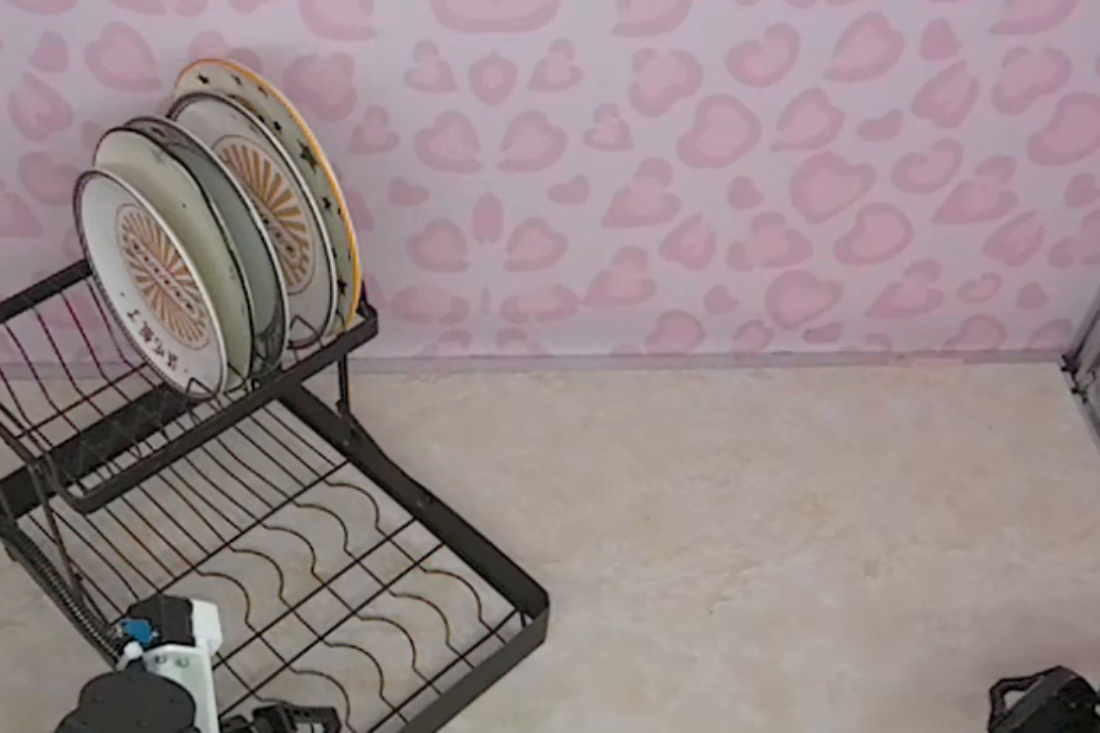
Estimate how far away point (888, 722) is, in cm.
99.2
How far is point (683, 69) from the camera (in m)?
1.032
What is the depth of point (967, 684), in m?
1.009
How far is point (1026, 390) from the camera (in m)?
1.227
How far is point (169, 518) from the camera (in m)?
1.094
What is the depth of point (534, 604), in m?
0.996
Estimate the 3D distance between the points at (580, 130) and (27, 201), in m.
0.489
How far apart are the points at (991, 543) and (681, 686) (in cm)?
32.0
